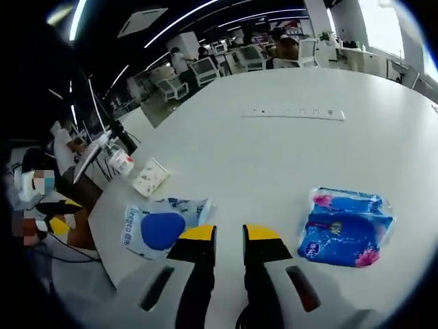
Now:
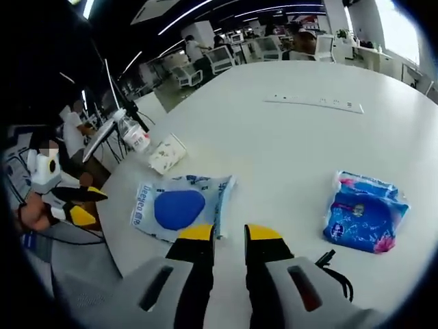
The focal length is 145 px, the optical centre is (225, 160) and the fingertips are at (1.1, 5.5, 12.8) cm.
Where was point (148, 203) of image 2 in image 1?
[135, 225]
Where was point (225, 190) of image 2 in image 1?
[201, 213]
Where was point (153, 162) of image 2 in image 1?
[137, 185]
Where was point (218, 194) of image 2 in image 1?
[196, 216]
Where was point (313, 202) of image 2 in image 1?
[288, 221]
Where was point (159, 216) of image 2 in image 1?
[146, 237]
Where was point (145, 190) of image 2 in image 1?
[132, 212]
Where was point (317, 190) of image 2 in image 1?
[293, 209]
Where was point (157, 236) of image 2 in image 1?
[145, 256]
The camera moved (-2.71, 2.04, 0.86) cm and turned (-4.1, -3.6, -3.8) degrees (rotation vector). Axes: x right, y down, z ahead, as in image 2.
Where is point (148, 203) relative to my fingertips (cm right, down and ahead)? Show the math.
Same point in image 1: (135, 225)
Lens distortion: too large to triangulate
Depth by eye: about 25.5 cm
Right of the camera: about -15.7 cm
Down from the camera: about 8.8 cm
Offset = (right, down, depth) - fingertips = (-15.7, 8.8, 25.5) - (1.1, 5.5, 12.8) = (-16.8, 3.3, 12.7) cm
Is that point where the fingertips would close? no
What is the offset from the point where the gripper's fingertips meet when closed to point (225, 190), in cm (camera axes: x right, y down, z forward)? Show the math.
Same point in image 1: (201, 213)
Lens distortion: too large to triangulate
Depth by eye: about 19.9 cm
Right of the camera = (x - centre x) * depth / focal length = (225 - 225) * 19.9 / 145 = 0.0 cm
Down from the camera = (y - centre y) * depth / focal length = (190 - 160) * 19.9 / 145 = 4.1 cm
Offset = (right, down, depth) - fingertips = (0.0, 4.1, 19.9) - (1.1, 5.5, 12.8) = (-1.1, -1.4, 7.1) cm
Is that point where the fingertips would close? no
